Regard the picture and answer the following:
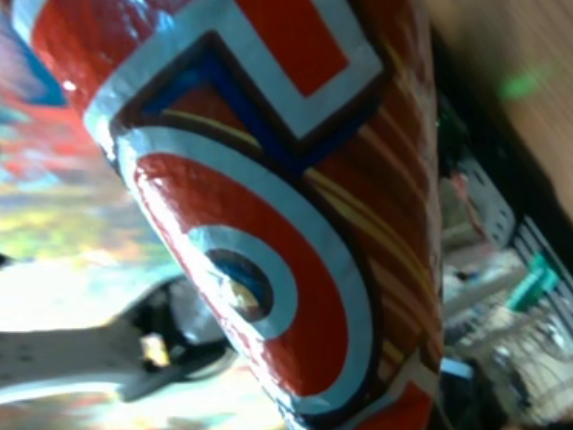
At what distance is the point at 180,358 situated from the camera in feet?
1.697

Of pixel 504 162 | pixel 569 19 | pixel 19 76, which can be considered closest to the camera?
pixel 569 19

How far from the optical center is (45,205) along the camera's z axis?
1.309 metres

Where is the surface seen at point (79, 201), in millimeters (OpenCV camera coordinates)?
(-502, -34, 1318)

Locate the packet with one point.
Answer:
(261, 179)

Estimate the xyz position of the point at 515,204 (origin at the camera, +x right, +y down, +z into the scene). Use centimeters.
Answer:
(15.9, -0.8, 32.8)

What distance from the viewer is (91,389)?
52.3 cm

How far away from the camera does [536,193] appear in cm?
31.8

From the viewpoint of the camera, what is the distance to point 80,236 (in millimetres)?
1449

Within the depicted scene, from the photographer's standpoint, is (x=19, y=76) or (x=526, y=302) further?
(x=19, y=76)

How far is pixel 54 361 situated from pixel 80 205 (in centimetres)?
92.9

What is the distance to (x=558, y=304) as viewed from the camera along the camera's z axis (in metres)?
0.317

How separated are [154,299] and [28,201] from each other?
0.866m

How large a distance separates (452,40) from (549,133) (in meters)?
0.118

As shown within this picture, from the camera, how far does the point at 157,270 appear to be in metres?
1.694

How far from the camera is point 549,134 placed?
28.1 centimetres

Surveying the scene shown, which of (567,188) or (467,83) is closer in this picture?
(567,188)

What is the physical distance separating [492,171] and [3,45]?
850mm
